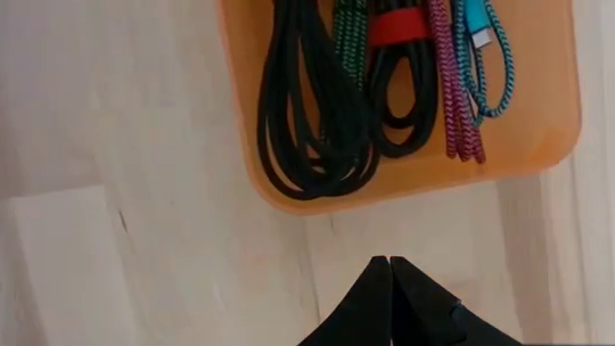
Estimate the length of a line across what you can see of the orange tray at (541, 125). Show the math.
Actual size ≈ 19.1 cm
Edge pixels: (240, 107), (580, 107)
Apparent size = 580 − 240 = 340 px
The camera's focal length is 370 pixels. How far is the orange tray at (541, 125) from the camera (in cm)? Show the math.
Distance from the camera = focal length × actual size ÷ apparent size = 370 × 19.1 ÷ 340 = 20.8 cm
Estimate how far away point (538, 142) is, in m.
0.21
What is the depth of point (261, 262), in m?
0.19
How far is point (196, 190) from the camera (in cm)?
18.3
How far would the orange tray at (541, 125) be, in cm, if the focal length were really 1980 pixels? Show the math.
Distance from the camera = focal length × actual size ÷ apparent size = 1980 × 19.1 ÷ 340 = 111.2 cm
